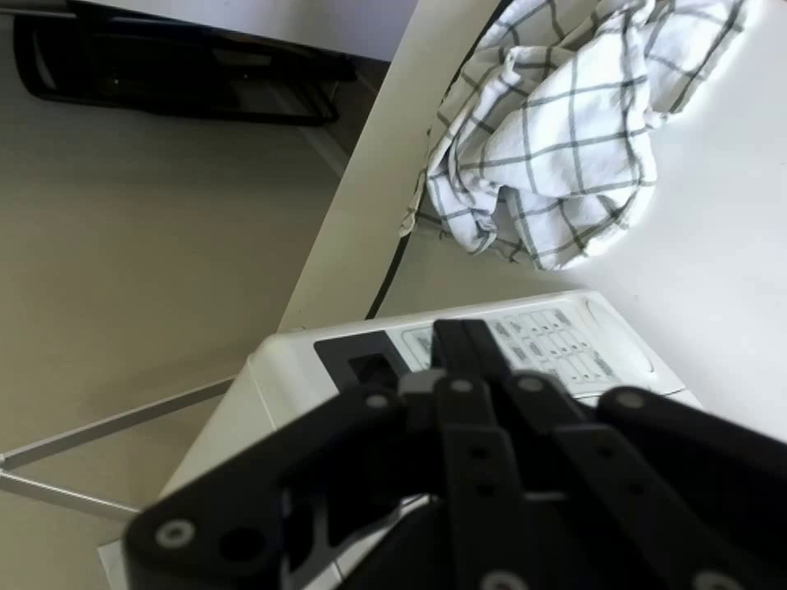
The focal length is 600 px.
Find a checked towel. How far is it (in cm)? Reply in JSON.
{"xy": [584, 68], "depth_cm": 43.0}
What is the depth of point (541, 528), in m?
0.09
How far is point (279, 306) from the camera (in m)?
1.31
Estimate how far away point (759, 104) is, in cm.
38.9
